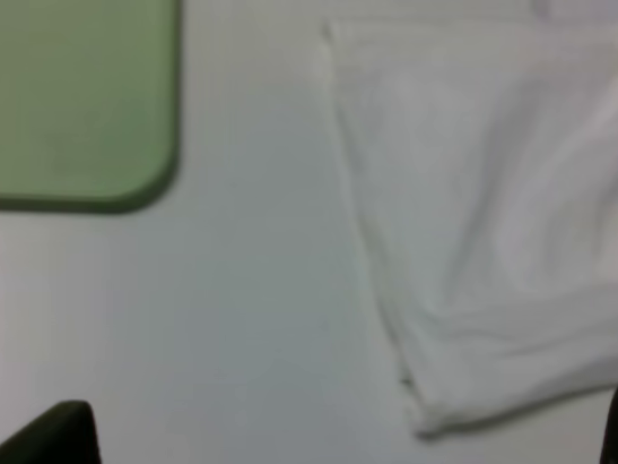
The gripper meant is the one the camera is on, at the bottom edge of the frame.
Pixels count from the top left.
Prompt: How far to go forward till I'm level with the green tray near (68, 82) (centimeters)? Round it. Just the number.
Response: 21

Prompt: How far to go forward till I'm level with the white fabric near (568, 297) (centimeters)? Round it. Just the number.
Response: 22

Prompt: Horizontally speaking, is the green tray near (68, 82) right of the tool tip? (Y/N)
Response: N

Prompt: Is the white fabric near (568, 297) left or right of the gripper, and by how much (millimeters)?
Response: 123 right

